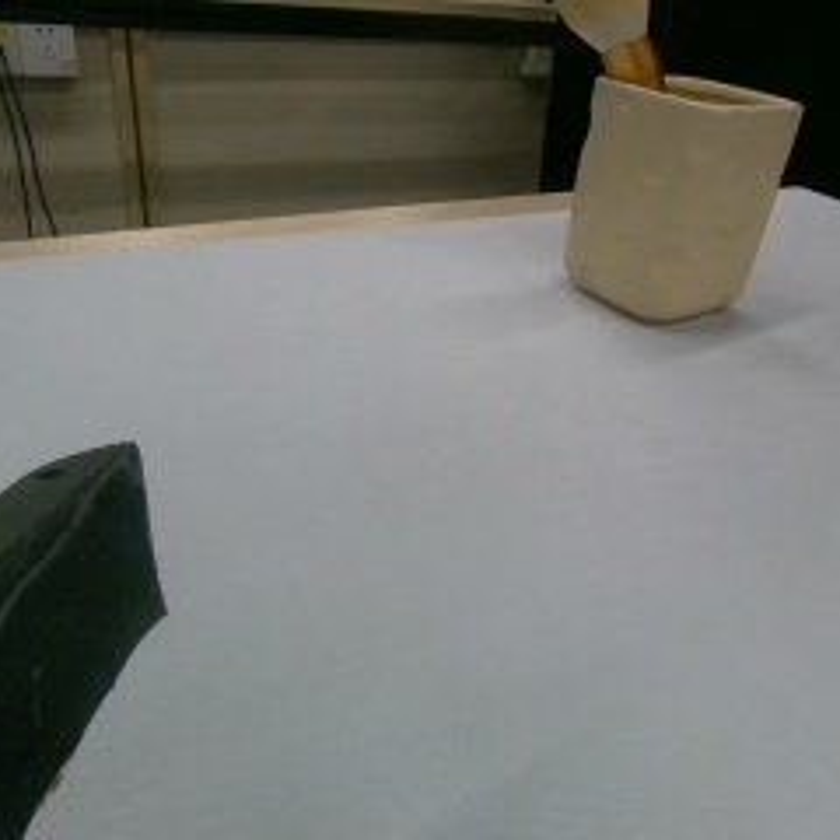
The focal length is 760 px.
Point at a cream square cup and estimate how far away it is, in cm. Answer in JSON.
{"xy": [687, 148], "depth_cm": 34.5}
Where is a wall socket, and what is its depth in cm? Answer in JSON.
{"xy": [40, 47], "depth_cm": 123.6}
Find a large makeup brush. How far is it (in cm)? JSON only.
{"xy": [628, 61], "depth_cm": 36.5}
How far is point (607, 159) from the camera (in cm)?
37.7
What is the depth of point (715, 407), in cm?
33.0
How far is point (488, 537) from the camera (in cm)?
24.4
